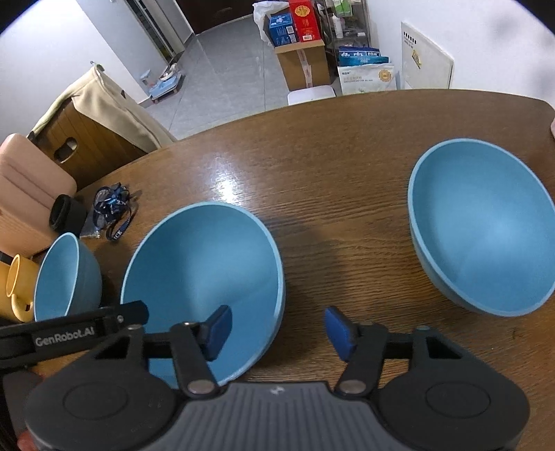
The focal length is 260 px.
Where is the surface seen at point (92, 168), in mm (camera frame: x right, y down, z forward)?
(-503, -219, 533)

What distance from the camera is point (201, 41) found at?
110.35 inches

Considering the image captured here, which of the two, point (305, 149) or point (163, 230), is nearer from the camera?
point (163, 230)

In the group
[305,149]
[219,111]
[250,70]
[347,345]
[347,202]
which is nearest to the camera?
[347,345]

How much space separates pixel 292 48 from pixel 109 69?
1870 millimetres

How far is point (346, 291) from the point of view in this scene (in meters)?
0.222

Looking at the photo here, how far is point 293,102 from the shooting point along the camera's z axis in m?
1.463

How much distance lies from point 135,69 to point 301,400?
9.744 ft

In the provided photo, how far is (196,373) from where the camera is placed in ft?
0.199

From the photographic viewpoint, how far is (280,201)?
0.278 m

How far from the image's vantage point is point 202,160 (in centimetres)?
34.4

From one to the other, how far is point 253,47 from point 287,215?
285.0 cm

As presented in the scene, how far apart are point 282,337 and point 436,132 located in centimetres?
30.6

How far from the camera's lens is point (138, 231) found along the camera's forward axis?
328 mm

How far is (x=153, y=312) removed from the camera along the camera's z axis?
217 millimetres

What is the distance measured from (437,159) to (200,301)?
257 mm

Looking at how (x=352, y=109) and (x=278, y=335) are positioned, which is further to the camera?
(x=352, y=109)

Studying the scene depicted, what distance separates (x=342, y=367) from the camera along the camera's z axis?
19.7cm

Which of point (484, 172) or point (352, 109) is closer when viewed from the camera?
point (484, 172)

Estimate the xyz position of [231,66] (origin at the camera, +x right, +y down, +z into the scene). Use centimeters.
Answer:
(-46.8, -178.4, 201.7)

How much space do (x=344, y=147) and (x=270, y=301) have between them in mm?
199

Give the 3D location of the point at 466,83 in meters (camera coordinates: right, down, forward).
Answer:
(0.594, -0.529, 0.523)

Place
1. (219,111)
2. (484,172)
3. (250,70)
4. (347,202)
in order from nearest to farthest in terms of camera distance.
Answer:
(484,172) → (347,202) → (219,111) → (250,70)
